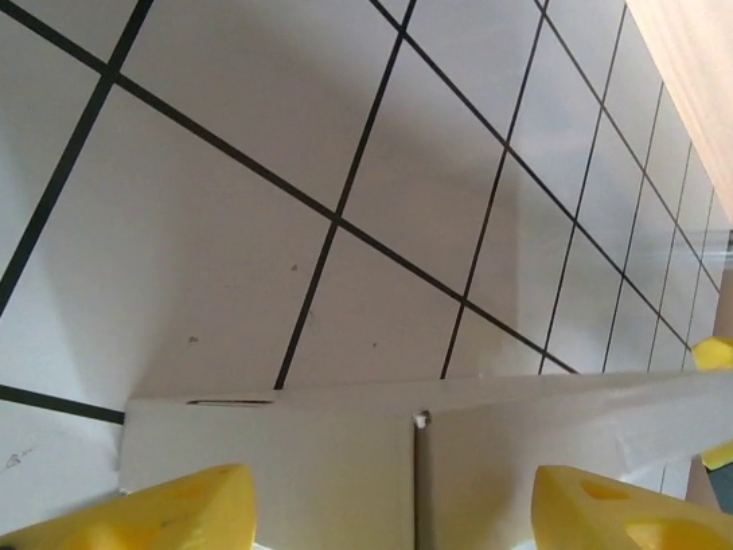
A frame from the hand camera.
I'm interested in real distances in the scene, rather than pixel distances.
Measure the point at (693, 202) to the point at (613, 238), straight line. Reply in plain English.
Roughly 8.4 inches in a straight line.

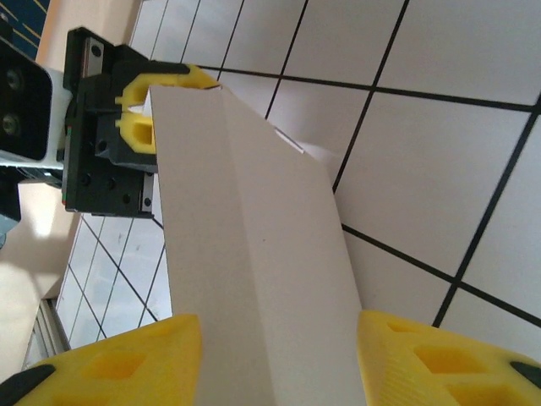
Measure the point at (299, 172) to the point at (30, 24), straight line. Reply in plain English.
Roughly 24.9 inches in a straight line.

